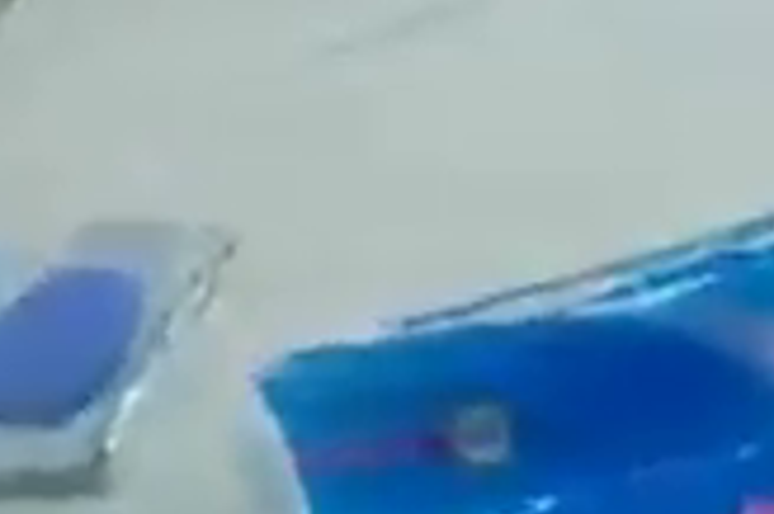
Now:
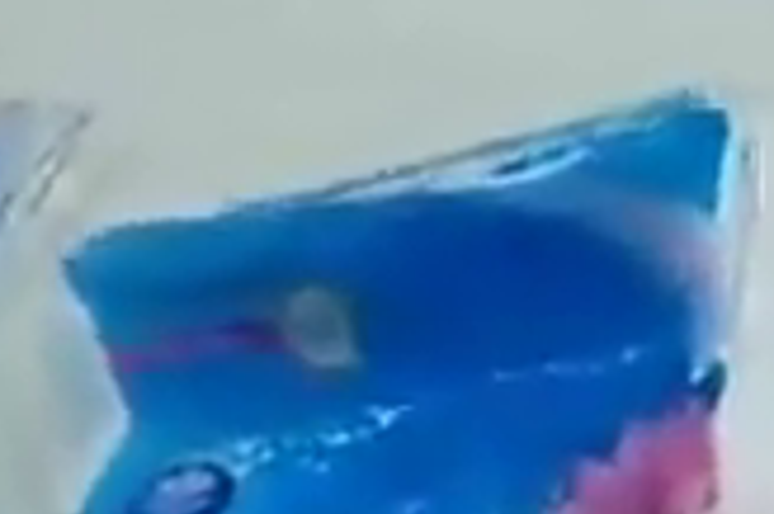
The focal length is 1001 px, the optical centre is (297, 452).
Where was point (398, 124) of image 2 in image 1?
[522, 247]
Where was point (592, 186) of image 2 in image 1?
[708, 307]
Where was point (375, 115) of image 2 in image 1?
[499, 239]
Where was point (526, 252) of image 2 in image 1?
[656, 366]
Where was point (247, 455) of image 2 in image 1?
out of view
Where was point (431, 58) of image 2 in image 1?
[544, 185]
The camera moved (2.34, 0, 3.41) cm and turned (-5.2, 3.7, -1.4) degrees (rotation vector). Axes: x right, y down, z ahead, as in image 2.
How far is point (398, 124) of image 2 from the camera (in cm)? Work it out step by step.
Same point in image 1: (522, 247)
Lens distortion: too large to triangulate
Estimated depth ≈ 25.0 cm
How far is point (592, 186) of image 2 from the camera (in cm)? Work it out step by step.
Same point in image 1: (708, 307)
Lens distortion: too large to triangulate
Estimated depth ≈ 16.1 cm
